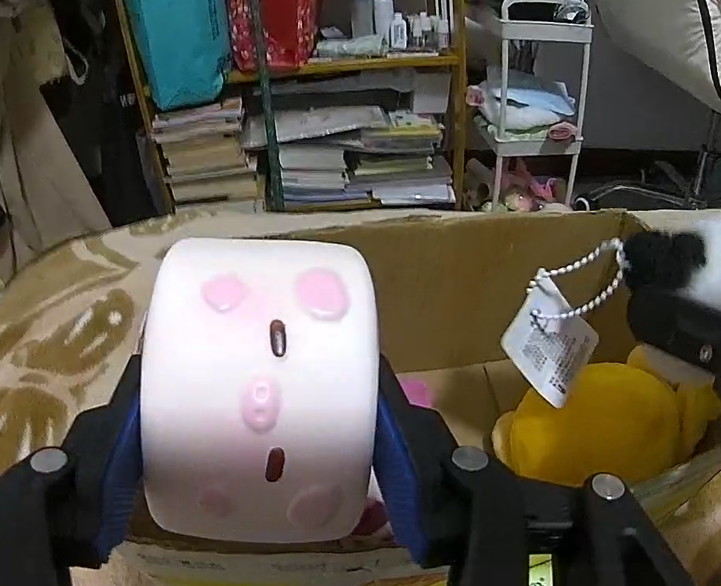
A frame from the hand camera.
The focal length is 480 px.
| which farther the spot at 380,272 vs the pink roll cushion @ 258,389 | The spot at 380,272 |
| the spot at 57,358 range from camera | 0.32 m |
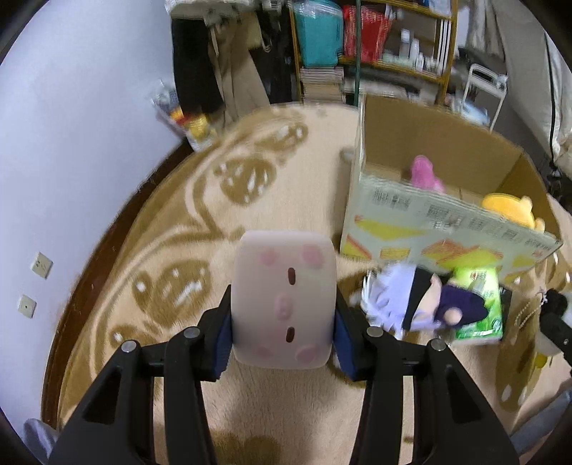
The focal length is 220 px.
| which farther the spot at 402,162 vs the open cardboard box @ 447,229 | The spot at 402,162 |
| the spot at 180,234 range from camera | 0.27 m |
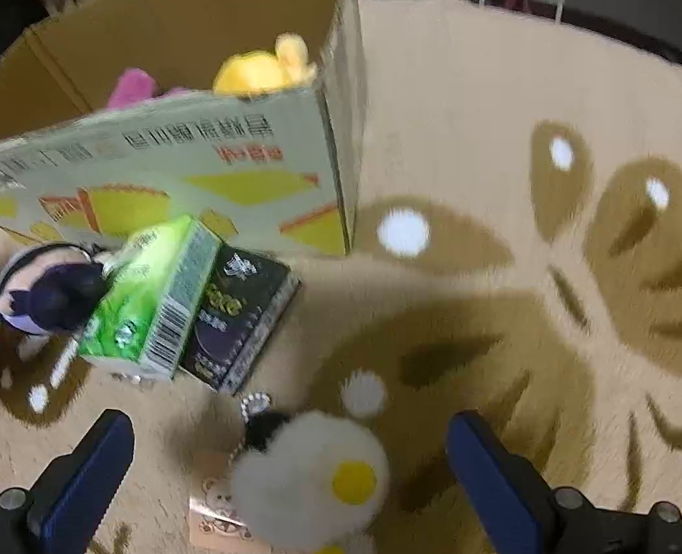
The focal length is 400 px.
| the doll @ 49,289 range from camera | 0.15 m |
